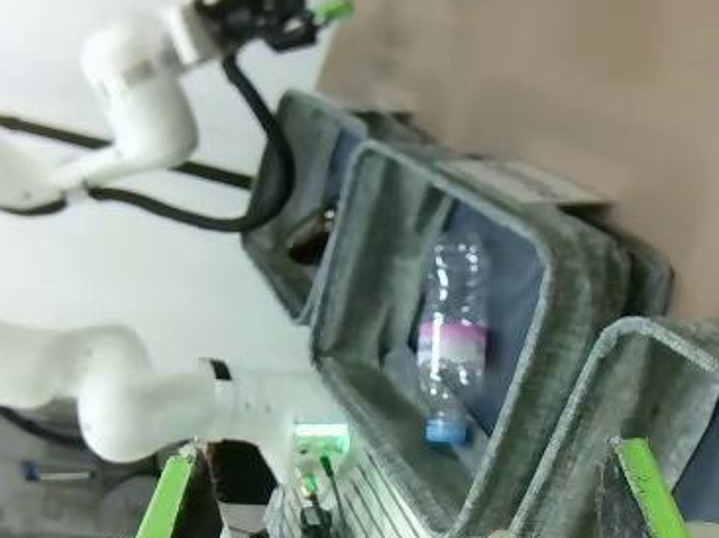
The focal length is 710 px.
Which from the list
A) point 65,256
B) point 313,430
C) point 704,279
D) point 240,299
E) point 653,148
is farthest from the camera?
point 240,299

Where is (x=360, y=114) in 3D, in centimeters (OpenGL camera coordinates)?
(0.0, 17.3, -78.7)

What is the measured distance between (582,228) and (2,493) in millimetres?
3731

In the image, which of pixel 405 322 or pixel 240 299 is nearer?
pixel 405 322

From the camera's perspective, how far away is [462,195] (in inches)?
18.81

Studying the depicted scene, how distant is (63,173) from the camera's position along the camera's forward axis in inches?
30.81

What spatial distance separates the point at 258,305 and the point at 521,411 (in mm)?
1445

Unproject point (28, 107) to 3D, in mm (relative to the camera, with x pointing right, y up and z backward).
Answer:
(-706, 341, -1380)

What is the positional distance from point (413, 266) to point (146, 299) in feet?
3.981

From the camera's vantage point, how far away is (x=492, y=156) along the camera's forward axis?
0.626 m

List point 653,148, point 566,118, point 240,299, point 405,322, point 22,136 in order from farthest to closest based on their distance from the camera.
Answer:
1. point 240,299
2. point 22,136
3. point 405,322
4. point 566,118
5. point 653,148

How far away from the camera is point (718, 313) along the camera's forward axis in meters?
0.387

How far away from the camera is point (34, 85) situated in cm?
135.8

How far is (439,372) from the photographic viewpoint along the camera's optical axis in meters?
0.602

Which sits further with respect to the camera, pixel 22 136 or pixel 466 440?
pixel 22 136

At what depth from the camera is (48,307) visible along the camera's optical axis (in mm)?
1686

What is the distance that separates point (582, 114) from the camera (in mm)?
525

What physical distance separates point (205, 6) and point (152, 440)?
1.968 ft

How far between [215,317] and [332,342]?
1169 millimetres

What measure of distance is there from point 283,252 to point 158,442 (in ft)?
1.110

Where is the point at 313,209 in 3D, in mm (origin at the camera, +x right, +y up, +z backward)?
(-62, 79, -944)

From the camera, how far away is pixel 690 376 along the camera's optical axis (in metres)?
0.374

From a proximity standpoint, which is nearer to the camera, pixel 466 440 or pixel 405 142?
pixel 466 440
